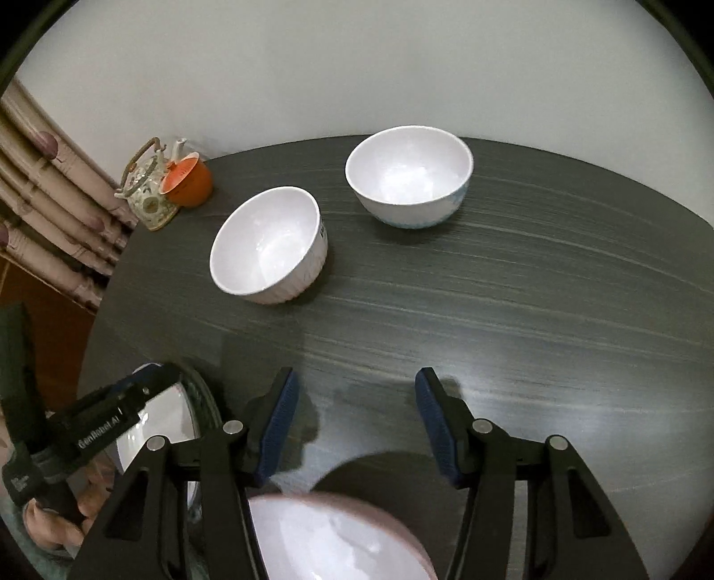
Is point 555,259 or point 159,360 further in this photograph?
point 159,360

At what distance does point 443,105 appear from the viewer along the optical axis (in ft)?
0.866

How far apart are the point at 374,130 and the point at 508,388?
1.172 feet

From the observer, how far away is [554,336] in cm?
18.8

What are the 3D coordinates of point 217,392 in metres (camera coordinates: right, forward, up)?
(-0.146, 0.253, -0.096)

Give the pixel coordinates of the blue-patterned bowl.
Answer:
[409,175]

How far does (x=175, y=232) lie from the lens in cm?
39.7

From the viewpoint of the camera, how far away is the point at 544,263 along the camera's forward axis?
0.700 ft

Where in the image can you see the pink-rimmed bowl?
(335, 539)

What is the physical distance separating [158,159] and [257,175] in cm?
21.8

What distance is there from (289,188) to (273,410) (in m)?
0.216

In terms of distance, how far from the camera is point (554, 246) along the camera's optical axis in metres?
0.216

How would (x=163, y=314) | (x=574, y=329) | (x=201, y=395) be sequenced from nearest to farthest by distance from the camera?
(x=574, y=329) → (x=201, y=395) → (x=163, y=314)

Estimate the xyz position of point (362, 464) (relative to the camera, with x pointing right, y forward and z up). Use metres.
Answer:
(0.005, 0.193, -0.130)

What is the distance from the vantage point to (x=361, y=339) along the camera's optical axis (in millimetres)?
235

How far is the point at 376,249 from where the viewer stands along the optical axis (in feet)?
0.874

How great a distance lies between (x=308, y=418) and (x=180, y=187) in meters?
0.383

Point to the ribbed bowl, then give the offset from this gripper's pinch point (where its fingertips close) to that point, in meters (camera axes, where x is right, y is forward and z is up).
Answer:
[269, 250], offset (-0.095, 0.156, 0.092)

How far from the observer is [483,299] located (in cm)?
21.9
